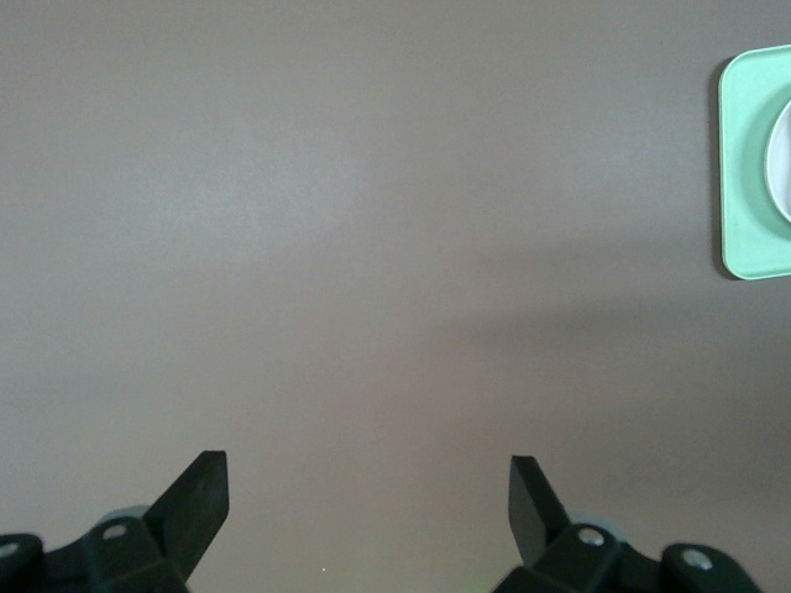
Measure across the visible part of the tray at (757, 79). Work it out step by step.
Actual size ≈ 26.4 cm
Opposite edges: (755, 51), (755, 278)
Apparent size = 278 − 51 = 227 px
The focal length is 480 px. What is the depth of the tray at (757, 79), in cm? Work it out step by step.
Depth = focal length × actual size / apparent size = 480 × 26.4 / 227 = 55.8 cm
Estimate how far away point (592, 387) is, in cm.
61.0
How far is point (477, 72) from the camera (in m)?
0.553
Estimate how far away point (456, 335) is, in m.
0.600
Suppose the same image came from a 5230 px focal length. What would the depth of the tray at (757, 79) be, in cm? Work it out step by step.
Depth = focal length × actual size / apparent size = 5230 × 26.4 / 227 = 608.2 cm
